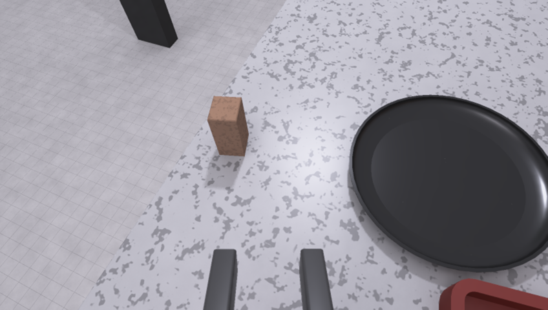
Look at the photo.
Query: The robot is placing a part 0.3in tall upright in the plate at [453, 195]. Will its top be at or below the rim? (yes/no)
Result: Yes.
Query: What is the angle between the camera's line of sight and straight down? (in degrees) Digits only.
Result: 33
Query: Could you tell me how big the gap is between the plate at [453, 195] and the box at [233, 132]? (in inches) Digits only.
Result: 3.8
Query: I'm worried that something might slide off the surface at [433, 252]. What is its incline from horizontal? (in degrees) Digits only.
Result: 20
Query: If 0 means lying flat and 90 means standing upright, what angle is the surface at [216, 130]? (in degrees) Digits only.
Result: 90
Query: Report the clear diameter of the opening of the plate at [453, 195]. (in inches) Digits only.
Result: 6.5
